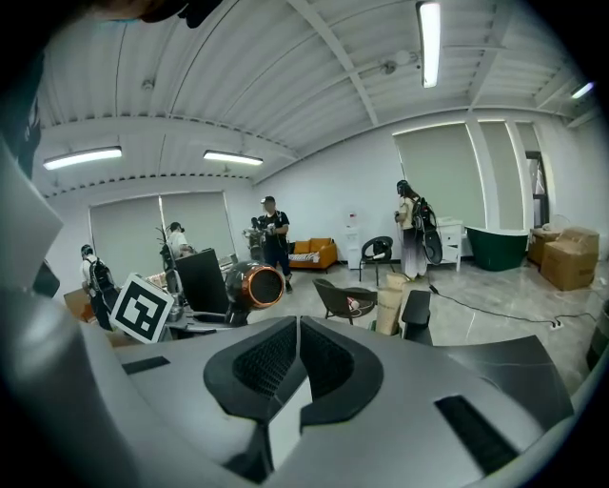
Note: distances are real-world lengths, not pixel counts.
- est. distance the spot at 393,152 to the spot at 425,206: 141 cm.
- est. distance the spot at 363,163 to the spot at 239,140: 229 cm.
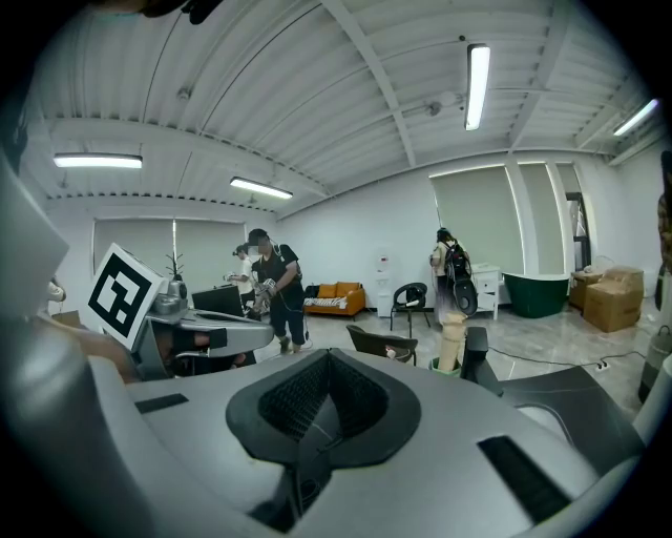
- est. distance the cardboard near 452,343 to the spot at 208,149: 256 cm.
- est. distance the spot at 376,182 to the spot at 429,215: 124 cm.
